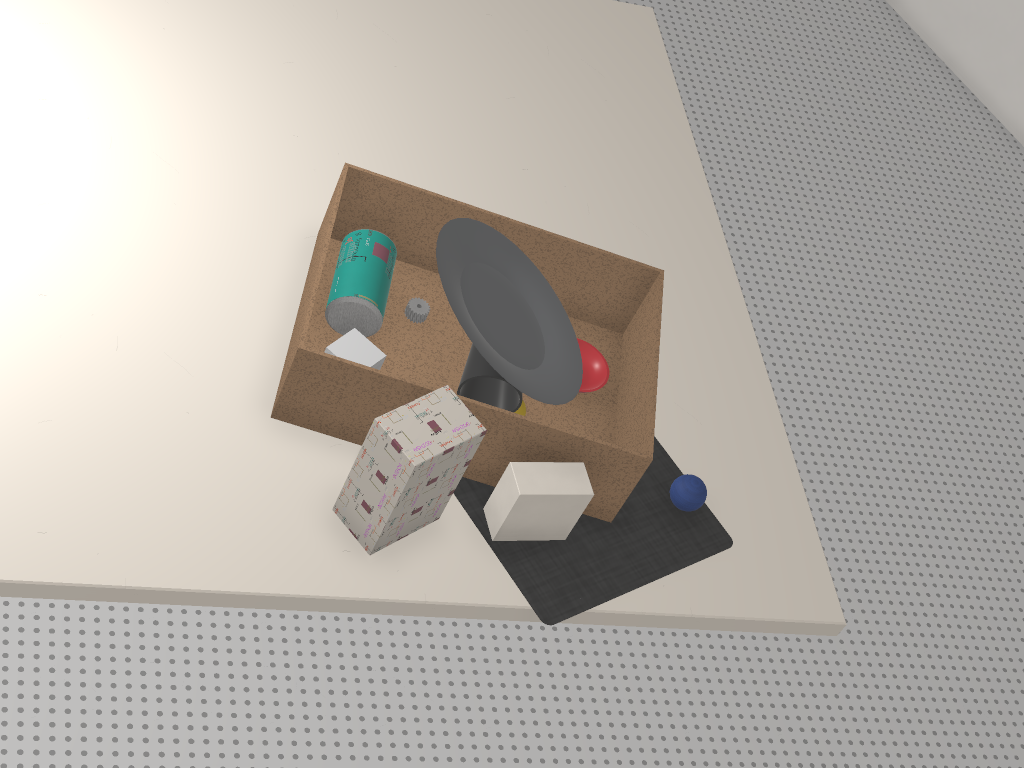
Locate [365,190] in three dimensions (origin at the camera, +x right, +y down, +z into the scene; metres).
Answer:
(-0.171, -0.226, 2.091)

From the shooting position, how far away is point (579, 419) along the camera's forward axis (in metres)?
2.104

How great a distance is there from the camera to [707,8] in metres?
4.063

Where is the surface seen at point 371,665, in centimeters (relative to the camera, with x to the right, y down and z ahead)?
(-20.8, 41.6, 265.1)

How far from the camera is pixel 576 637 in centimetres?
281.4

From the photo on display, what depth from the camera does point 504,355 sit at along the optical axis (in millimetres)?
1969

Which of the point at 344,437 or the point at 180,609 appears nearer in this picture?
the point at 344,437

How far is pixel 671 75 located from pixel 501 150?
37.0 centimetres

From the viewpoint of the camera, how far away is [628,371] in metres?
2.138

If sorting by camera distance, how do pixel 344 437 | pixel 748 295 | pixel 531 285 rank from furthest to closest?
pixel 748 295 > pixel 531 285 > pixel 344 437

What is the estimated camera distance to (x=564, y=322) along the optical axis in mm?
2100

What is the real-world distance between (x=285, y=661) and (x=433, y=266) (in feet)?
2.416

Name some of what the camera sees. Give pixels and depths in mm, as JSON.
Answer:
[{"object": "box", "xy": [408, 468], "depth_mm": 1775}, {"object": "ball", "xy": [688, 492], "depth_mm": 2042}]

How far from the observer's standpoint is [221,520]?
72.59 inches

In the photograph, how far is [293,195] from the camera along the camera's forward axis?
218.1cm

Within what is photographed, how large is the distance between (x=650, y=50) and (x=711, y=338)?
55.9cm

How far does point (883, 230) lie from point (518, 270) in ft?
6.088

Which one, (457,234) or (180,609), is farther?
(180,609)
